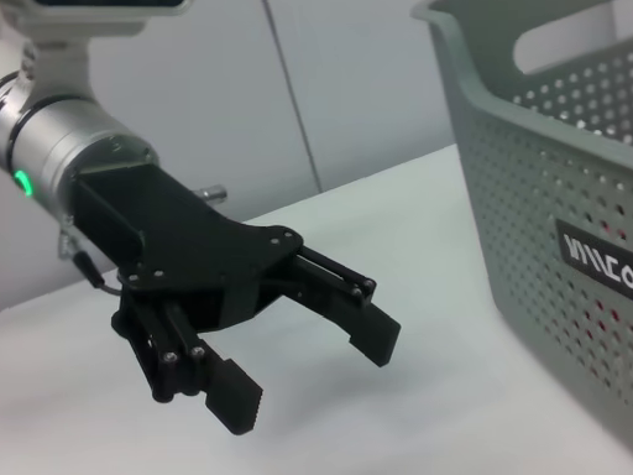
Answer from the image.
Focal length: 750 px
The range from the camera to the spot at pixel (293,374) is 48 centimeters.
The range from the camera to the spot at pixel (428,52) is 75 centimeters.
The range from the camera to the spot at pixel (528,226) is 36 centimeters.
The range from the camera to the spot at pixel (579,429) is 37 centimeters.
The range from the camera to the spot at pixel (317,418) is 43 centimeters.
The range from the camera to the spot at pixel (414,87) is 76 centimeters.
